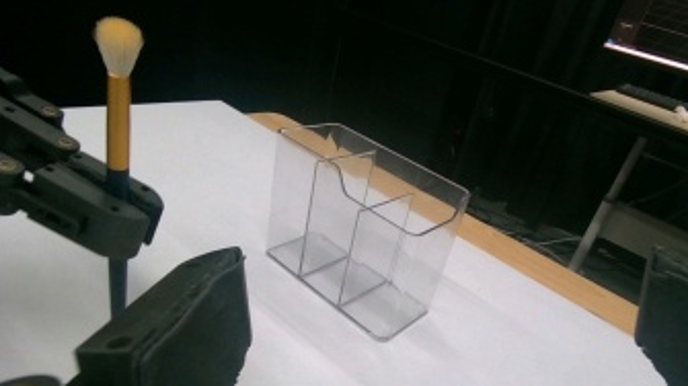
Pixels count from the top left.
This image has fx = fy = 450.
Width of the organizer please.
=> approx. 134 millimetres
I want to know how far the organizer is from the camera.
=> approx. 269 millimetres
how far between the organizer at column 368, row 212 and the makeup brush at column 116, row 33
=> approx. 156 millimetres
